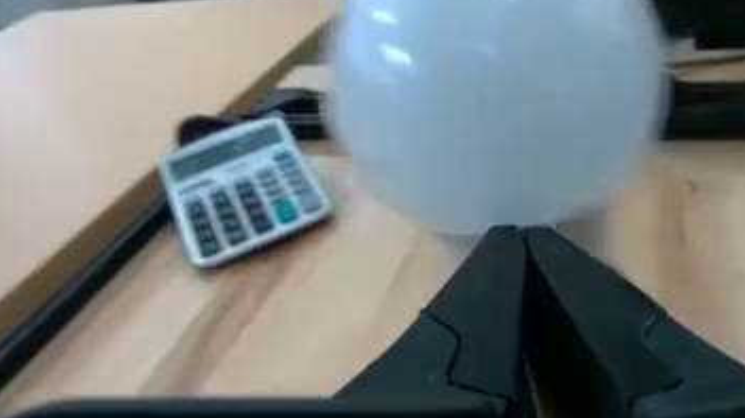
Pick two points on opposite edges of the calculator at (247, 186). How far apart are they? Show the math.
Physical span ≈ 12.3 cm
Opposite edges: (174, 217), (307, 161)
Span in pixels = √((307 − 174)² + (217 − 161)²) = 144 px
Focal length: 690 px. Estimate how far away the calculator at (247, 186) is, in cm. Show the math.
Depth = focal length × physical span / span in pixels = 690 × 12.3 / 144 = 58.9 cm
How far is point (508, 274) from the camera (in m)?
0.085
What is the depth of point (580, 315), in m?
0.074
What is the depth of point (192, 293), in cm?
53.0
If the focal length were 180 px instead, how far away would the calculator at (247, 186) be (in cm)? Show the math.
Depth = focal length × physical span / span in pixels = 180 × 12.3 / 144 = 15.4 cm
